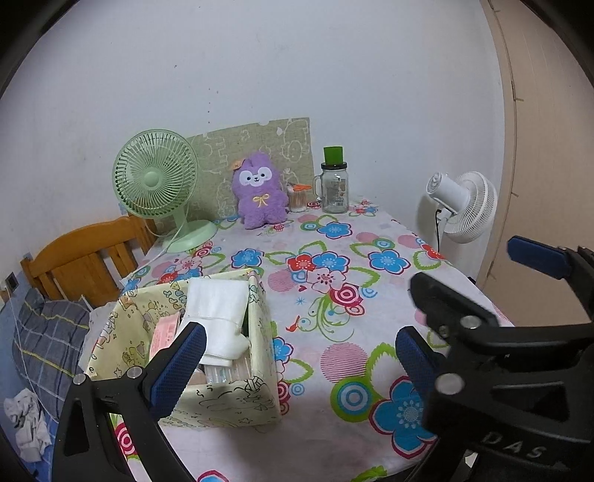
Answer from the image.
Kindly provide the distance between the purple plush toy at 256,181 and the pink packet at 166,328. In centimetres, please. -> 46.9
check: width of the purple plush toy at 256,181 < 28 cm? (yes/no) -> Yes.
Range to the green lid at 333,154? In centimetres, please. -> 57.3
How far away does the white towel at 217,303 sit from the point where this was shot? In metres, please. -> 0.214
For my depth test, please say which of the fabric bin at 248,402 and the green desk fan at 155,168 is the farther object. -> green desk fan
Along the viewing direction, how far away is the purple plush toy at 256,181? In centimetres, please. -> 60.0
